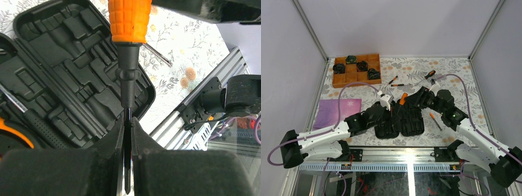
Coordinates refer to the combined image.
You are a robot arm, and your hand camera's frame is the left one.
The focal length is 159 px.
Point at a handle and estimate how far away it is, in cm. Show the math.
Location: (128, 20)
Opposite edges: (109, 21), (148, 21)
Apparent size = 148 − 109 = 39 px
Actual size ≈ 2.2 cm
Depth = focal length × actual size ÷ apparent size = 159 × 2.2 ÷ 39 = 9.0 cm
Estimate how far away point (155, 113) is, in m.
0.369
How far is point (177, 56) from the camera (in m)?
0.429
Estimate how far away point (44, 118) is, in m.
0.248
